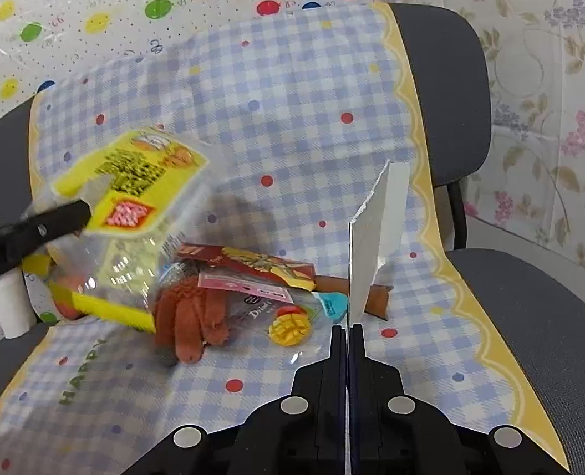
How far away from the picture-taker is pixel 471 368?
0.764 ft

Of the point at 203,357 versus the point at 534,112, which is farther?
the point at 534,112

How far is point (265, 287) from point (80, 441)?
24.3 centimetres

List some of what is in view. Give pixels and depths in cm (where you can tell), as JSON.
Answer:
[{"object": "checked cloth", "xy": [285, 124], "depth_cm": 41.3}, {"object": "red wrapper", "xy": [252, 263], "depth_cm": 40.1}, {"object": "orange knit glove", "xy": [191, 317], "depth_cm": 32.0}, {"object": "white card", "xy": [376, 229]}, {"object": "pink-labelled clear packet", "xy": [263, 301]}, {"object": "brown sausage-like stick", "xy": [375, 301]}]

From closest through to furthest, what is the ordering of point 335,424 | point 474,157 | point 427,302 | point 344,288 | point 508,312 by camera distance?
point 335,424
point 508,312
point 427,302
point 344,288
point 474,157

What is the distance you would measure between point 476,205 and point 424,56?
32.4 cm

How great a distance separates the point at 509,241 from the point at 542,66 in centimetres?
31.7

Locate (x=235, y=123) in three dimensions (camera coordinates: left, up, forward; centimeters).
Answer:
(7.5, 14.4, 41.5)

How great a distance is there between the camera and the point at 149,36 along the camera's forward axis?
530mm

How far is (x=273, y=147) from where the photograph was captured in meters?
0.421

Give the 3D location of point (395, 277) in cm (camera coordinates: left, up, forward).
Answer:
(-12.1, -4.7, 38.9)

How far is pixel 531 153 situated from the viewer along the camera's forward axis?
0.426 metres

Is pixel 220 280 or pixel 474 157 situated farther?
pixel 474 157

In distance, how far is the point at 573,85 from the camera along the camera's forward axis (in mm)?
312

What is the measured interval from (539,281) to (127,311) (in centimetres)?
38.3

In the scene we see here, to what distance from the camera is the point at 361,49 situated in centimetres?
39.3

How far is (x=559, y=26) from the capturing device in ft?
0.960

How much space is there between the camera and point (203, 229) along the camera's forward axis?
45.1 cm
